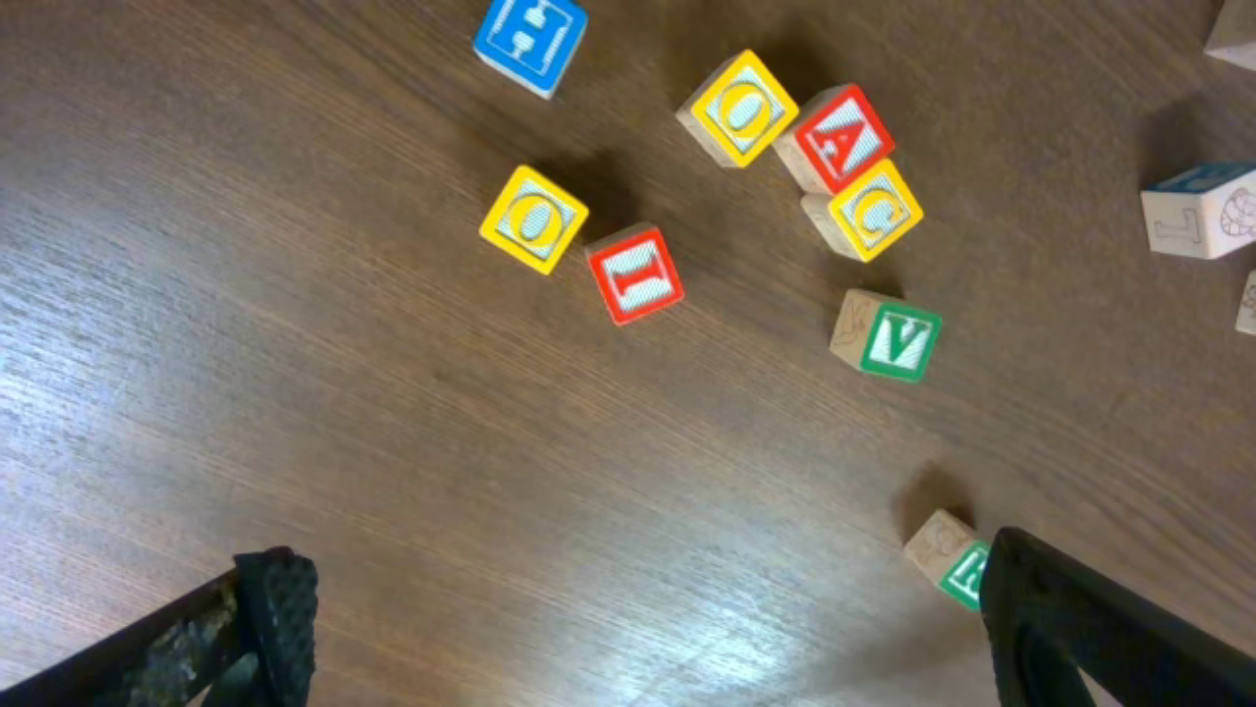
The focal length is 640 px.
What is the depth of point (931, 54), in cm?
26.3
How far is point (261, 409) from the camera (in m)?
0.275
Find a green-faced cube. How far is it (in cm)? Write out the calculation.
Pixel: (888, 332)
Edge pixels: (839, 321), (930, 352)
Size in the image = √((930 - 839)² + (352 - 321)²) = 96 px
Real size ≈ 3.9 cm
Depth = focal length · real size / size in the image = 640 · 3.9 / 96 = 26.0 cm
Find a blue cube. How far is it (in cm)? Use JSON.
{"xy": [530, 36], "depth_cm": 21.8}
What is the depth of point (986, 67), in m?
0.267
